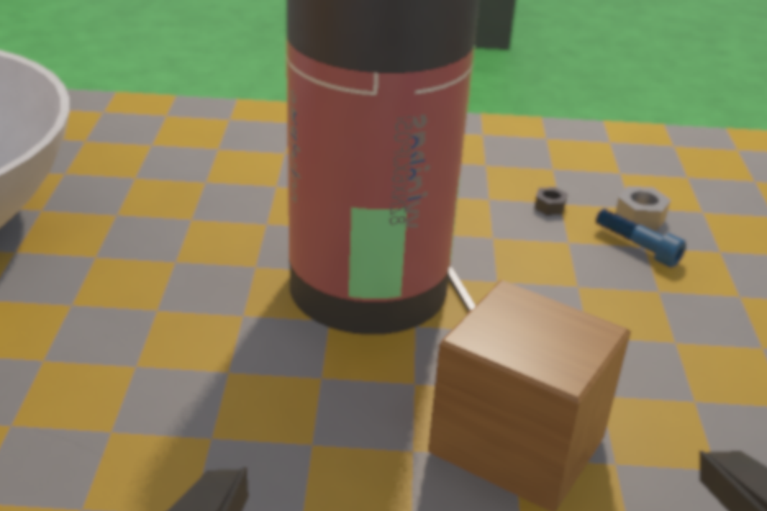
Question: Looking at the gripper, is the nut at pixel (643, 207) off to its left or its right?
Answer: right

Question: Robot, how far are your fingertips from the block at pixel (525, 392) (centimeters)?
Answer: 11.0 centimeters

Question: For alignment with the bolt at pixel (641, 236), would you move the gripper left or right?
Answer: right

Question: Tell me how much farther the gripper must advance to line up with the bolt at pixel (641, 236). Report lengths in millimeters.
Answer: 240 millimeters

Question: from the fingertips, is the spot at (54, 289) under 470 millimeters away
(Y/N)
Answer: Y

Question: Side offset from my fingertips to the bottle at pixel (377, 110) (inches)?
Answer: 0.7 inches to the left

